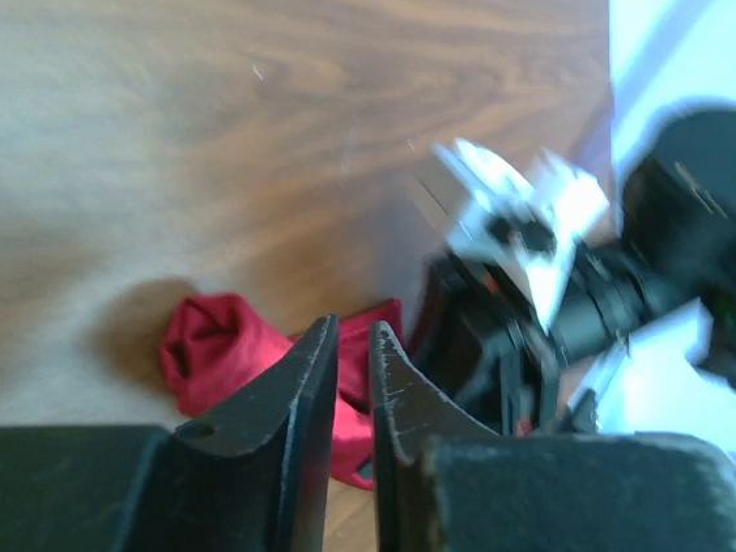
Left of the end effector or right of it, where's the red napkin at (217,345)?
Going by the photo, left.

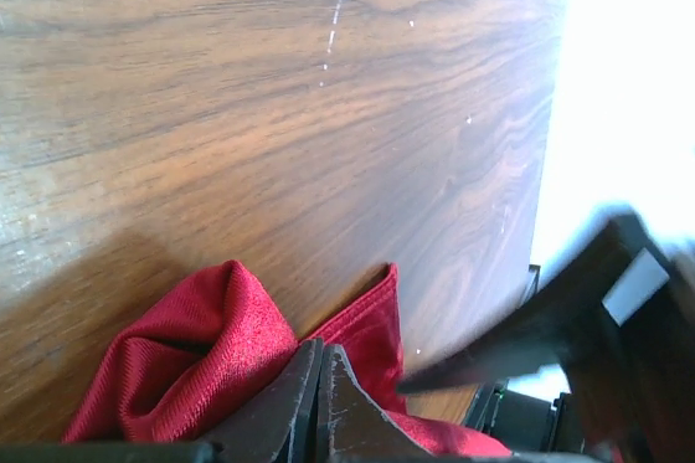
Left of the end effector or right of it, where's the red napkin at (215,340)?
Going by the photo, left.

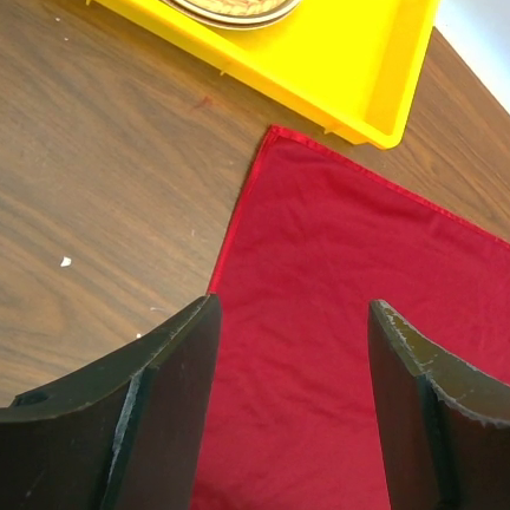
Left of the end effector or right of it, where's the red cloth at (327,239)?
Going by the photo, right.

